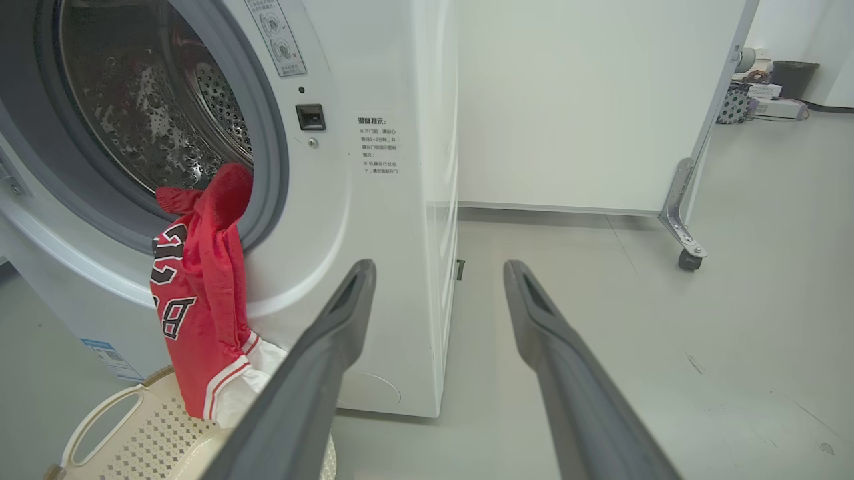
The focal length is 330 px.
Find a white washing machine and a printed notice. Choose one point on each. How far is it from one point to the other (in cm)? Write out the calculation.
White washing machine: pixel (158, 89), depth: about 56.7 cm
Printed notice: pixel (377, 132), depth: about 24.9 cm
Gap in the image plane: about 49.1 cm
Depth gap = 56.7 - 24.9 = 31.8 cm
Distance = sqrt(gap in the image plane^2 + depth gap^2) = sqrt(49.1^2 + 31.8^2) = 58.5 cm
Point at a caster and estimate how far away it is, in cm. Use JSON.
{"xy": [689, 262], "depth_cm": 76.7}
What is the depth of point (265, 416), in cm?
6.1
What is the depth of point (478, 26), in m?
0.708
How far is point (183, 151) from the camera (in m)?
0.592
